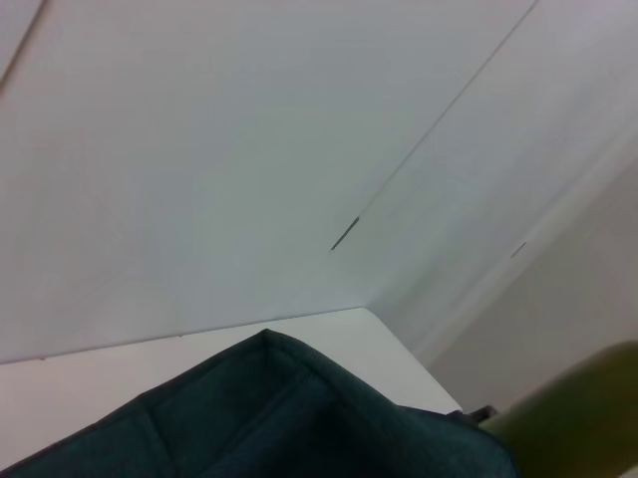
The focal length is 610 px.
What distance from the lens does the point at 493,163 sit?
73.7 cm

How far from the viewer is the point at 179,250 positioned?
42.4cm

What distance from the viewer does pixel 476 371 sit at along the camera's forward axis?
64.85 inches

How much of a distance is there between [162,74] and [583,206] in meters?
1.368

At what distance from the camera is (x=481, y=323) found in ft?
5.364

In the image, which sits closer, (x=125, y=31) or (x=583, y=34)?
(x=125, y=31)

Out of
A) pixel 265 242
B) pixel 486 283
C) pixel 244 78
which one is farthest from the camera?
pixel 486 283

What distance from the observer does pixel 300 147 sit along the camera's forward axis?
16.85 inches

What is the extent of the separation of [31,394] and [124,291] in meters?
0.084

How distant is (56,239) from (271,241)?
19.9cm

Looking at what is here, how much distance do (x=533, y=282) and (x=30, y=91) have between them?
1.493m

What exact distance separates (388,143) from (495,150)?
9.68 inches

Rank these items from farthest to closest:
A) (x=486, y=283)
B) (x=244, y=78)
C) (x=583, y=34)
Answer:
1. (x=486, y=283)
2. (x=583, y=34)
3. (x=244, y=78)

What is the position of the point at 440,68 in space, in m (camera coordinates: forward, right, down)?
(0.476, 0.099, -0.136)

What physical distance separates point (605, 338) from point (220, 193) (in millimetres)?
1369

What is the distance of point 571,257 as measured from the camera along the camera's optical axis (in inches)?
60.31

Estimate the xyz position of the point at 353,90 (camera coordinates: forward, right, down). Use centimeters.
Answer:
(41.9, 2.8, -10.5)

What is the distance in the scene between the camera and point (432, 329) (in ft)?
4.242

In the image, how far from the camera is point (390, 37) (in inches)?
15.81

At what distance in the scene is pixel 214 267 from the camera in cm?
47.4

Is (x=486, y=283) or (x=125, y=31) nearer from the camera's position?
(x=125, y=31)

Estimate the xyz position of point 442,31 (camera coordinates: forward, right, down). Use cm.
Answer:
(43.8, 9.2, -15.1)

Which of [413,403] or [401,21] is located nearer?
[401,21]
